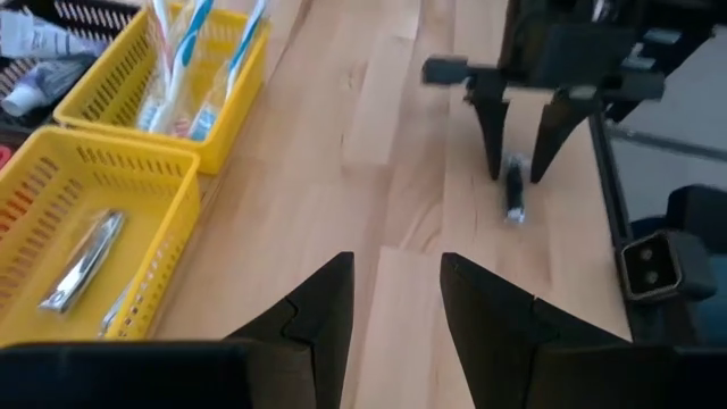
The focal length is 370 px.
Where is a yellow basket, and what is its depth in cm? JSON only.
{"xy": [76, 174], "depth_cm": 27.1}
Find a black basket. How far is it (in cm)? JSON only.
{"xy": [94, 18], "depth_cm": 33.8}
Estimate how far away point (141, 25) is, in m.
0.314
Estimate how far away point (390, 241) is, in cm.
29.3
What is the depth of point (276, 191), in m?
0.306
